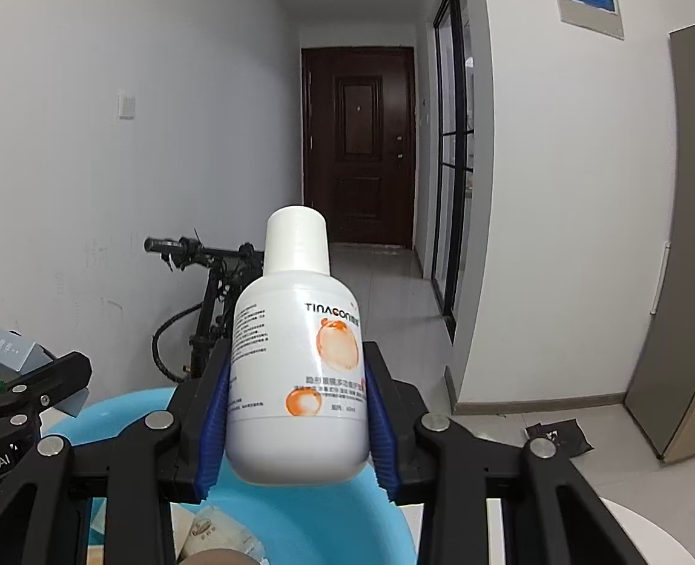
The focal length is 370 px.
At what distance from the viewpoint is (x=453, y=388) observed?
166.6cm

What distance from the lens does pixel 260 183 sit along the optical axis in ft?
8.382

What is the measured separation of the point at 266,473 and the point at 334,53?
415.9 centimetres

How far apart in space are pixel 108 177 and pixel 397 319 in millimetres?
1974

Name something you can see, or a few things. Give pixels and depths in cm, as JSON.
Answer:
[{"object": "basin", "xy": [343, 547], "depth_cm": 22.2}, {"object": "white bottle", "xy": [298, 365], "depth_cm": 9.0}]

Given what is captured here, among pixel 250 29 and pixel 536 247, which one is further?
pixel 250 29

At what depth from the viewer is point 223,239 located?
79.00 inches

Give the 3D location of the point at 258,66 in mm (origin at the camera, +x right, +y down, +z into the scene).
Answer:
(-590, -1515, 2257)

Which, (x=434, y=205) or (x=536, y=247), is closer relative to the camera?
(x=536, y=247)

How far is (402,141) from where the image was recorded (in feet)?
12.168

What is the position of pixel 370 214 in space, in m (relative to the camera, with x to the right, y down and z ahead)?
(0.262, -0.739, 4.034)

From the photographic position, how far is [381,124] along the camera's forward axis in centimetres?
366.3

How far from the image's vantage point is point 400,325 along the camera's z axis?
2.414 meters

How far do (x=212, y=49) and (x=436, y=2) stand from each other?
5.526 ft

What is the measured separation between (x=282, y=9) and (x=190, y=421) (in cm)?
360.9

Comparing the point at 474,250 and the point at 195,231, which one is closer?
the point at 474,250

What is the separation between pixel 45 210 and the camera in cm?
73.0

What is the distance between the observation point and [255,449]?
81 mm
